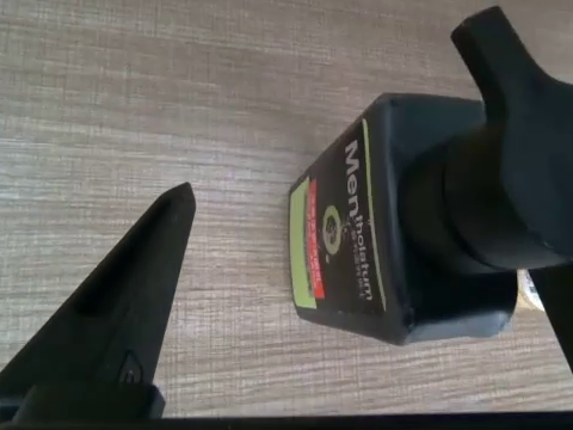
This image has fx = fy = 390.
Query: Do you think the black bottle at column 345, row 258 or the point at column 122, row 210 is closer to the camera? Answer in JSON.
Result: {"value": "black bottle at column 345, row 258"}
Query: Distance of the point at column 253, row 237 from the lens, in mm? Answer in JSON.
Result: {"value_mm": 179}
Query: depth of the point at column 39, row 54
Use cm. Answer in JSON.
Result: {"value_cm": 17.3}
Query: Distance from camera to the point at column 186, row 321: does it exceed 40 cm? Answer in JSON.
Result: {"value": false}
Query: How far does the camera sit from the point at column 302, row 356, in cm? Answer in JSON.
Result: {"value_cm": 17.5}
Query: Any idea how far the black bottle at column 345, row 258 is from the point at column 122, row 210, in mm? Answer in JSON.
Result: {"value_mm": 101}
